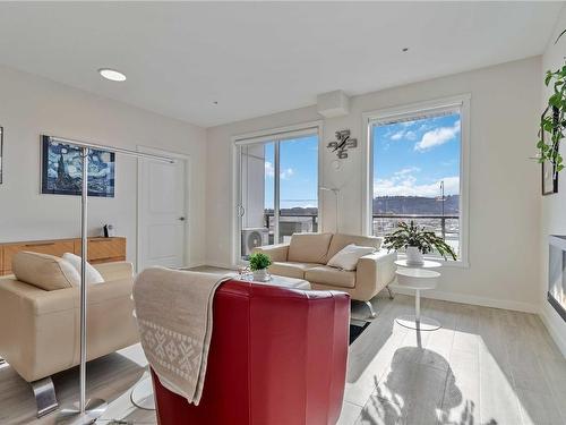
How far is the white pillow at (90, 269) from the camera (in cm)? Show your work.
Endpoints: (67, 252), (99, 283)
True span ≈ 28.5 cm
Span in the image = √((99 − 67)² + (283 − 252)²) = 45 px
Focal length ≈ 300 px
Depth = focal length × true span ÷ span in the image = 300 × 28.5 ÷ 45 = 190.0 cm
